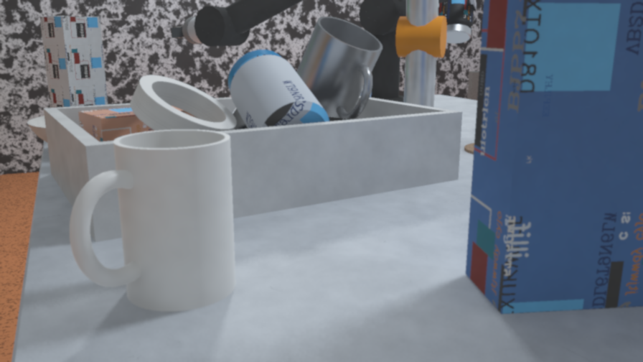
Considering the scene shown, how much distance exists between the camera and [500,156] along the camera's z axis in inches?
12.62

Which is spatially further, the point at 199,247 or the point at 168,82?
the point at 168,82

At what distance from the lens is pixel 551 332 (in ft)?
1.01

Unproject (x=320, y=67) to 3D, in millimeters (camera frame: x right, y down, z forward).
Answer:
(-1, -129, 653)

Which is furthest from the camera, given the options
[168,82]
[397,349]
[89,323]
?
[168,82]

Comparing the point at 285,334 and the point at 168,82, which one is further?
the point at 168,82

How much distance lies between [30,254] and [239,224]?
0.16 metres

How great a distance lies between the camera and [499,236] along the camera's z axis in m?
0.33

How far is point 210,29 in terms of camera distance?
112.4cm

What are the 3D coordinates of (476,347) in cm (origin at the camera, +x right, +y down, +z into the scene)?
(7.9, 8.5, 29.2)

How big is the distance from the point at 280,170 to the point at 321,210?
5.2 centimetres

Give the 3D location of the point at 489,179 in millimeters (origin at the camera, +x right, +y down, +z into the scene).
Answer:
(99, -1, 337)

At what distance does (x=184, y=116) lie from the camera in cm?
51.0

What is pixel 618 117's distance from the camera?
305mm

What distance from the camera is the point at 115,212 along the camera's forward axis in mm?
442

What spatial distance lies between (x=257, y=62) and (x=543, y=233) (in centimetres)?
35.4

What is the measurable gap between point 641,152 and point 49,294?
1.158 feet

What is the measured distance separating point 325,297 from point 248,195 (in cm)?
17.6

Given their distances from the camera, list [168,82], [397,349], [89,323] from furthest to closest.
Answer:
1. [168,82]
2. [89,323]
3. [397,349]

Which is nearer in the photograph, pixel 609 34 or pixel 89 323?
pixel 609 34

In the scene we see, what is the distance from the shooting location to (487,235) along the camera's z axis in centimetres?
34.2

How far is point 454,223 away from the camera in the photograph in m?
0.48

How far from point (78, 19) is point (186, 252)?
73.5 centimetres
